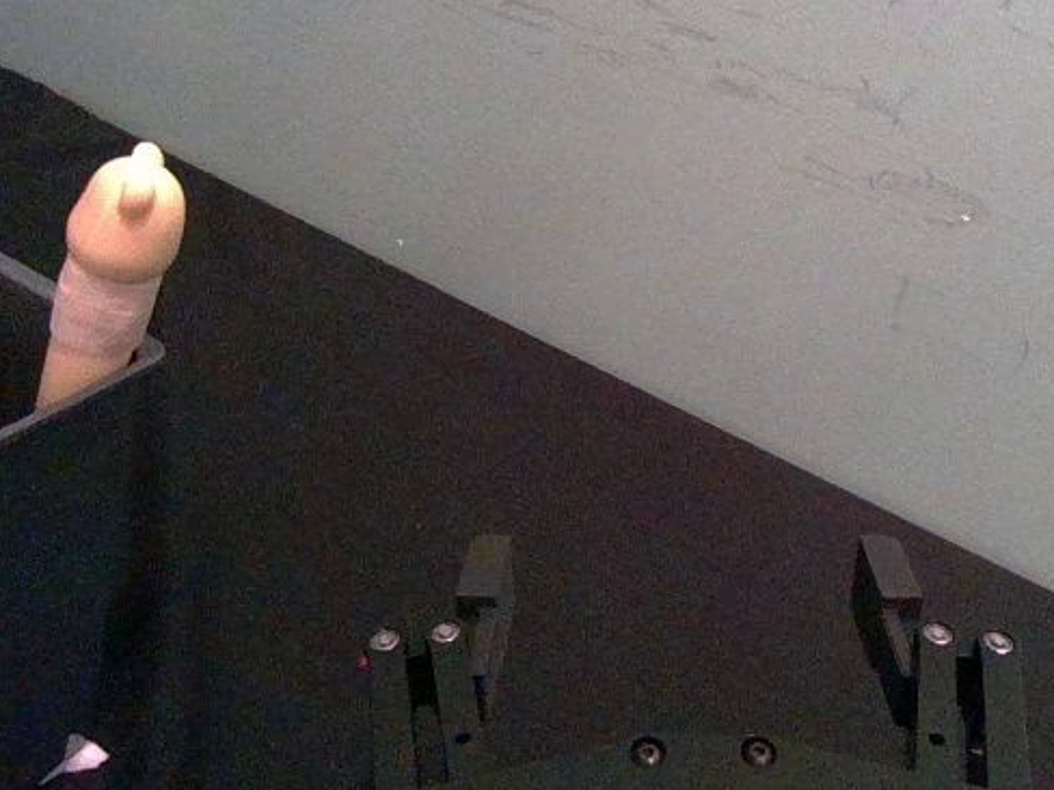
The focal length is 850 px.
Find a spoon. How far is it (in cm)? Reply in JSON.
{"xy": [117, 273], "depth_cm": 14.2}
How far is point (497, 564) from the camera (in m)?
0.151
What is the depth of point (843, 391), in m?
0.427
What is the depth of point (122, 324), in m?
0.149
